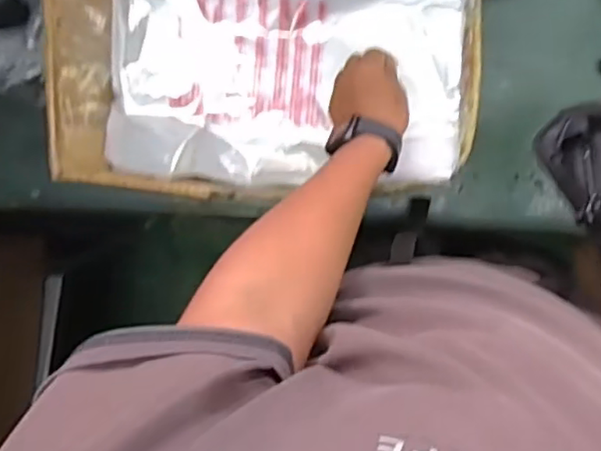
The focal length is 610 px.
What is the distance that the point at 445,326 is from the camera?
0.406 metres

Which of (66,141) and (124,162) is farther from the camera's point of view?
(124,162)

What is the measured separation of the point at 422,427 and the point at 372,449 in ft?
0.084

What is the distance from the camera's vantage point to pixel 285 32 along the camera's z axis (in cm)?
72.7

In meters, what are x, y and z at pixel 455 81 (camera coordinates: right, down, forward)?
(0.189, -0.175, 0.713)

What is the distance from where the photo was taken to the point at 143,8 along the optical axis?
2.364ft

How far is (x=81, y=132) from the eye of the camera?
637 mm

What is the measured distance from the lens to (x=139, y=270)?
56.14 inches

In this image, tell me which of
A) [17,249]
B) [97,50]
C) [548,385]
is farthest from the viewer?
[17,249]

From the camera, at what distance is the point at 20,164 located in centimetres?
81.4

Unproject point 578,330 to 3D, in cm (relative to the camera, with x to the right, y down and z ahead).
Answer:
(18.6, 7.1, 39.4)

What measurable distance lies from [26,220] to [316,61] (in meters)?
0.609

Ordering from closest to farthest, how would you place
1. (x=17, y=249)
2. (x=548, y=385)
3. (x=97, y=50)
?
(x=548, y=385) → (x=97, y=50) → (x=17, y=249)

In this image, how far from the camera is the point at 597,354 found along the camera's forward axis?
36.7 cm

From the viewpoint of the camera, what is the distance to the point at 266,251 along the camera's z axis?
1.511 feet

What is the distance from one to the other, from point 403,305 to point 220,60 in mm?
408

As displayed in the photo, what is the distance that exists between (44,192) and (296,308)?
0.516 m

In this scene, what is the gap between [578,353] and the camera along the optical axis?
36.2 centimetres

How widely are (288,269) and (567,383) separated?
0.703 ft

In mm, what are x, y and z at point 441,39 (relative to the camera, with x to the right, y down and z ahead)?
(169, -224, 702)

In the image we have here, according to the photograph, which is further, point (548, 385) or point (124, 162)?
point (124, 162)

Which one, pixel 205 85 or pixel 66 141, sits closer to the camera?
pixel 66 141

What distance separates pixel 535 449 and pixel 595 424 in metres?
0.053
